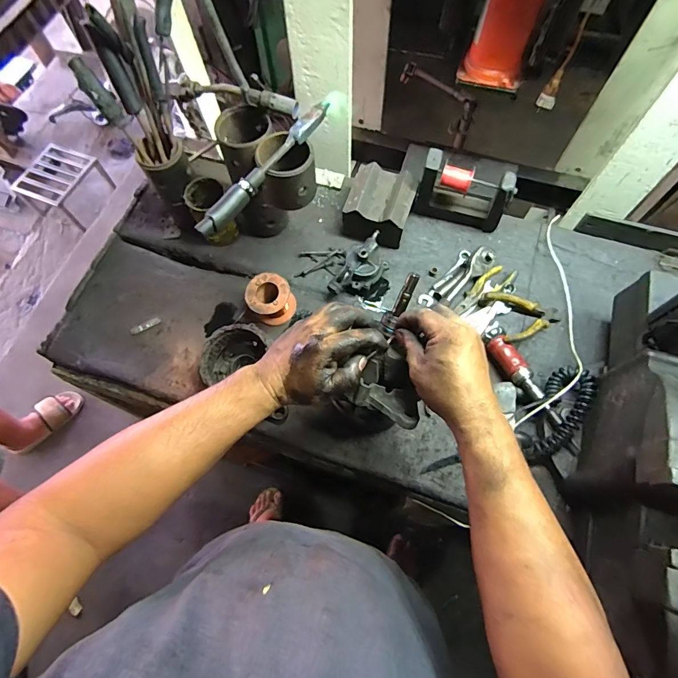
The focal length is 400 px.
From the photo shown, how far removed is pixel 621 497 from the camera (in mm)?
508

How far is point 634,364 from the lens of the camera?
0.534 meters

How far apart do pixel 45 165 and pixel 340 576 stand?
278.1 centimetres

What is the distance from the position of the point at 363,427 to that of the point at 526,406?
0.268m

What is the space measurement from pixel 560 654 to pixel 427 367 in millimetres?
247

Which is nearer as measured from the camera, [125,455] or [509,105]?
[125,455]

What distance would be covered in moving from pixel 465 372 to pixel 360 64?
101.6cm

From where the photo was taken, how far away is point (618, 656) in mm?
298

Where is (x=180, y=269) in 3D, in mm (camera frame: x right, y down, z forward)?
(-324, -142, 807)

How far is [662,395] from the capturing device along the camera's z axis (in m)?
0.441

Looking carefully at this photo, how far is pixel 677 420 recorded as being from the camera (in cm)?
40.8

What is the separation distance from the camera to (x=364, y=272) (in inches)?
28.50

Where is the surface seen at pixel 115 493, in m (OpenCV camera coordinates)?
(-0.202, 0.140, 0.358)

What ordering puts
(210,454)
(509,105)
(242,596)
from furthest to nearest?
(509,105) → (210,454) → (242,596)

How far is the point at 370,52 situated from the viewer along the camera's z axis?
1.021 metres

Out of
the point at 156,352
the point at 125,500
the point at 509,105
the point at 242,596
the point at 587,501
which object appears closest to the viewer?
the point at 242,596

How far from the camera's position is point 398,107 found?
7.444 feet

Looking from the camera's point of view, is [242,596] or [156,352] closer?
[242,596]

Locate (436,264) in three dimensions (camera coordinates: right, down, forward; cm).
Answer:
(19.7, -15.0, 79.8)

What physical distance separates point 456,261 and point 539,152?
2063 millimetres

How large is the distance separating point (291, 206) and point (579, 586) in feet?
2.002

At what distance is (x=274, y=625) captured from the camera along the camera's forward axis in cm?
29.2

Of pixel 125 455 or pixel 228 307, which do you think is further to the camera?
pixel 228 307
